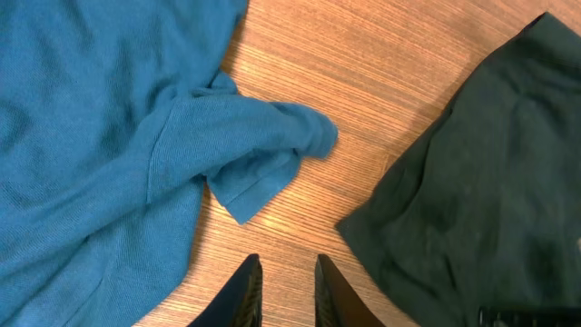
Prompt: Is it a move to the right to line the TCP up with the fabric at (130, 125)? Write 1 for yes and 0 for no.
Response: 0

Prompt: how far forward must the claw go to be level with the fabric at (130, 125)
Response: 0.123 meters

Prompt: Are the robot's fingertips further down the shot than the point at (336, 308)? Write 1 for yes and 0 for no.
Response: 0

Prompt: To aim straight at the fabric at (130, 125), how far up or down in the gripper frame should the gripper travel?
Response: 0.007 meters up

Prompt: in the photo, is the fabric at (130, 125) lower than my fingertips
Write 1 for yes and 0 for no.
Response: 0

